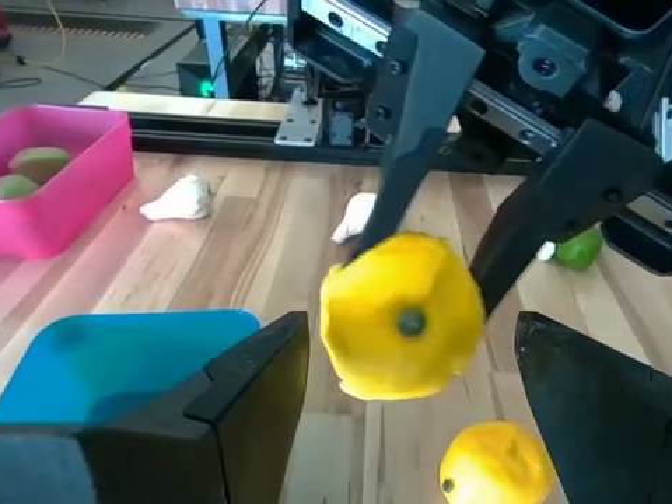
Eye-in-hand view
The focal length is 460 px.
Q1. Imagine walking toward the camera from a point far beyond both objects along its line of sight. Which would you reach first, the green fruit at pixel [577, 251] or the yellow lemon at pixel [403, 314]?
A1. The green fruit.

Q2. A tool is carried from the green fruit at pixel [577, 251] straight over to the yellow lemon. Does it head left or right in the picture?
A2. Left.

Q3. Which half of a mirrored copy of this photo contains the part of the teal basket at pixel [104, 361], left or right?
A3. Right.

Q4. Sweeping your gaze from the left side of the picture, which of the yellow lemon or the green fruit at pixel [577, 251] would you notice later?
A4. The green fruit.

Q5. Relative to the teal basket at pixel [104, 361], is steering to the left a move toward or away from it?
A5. Toward.

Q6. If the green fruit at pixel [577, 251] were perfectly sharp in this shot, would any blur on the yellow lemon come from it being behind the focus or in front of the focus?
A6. In front of the focus.

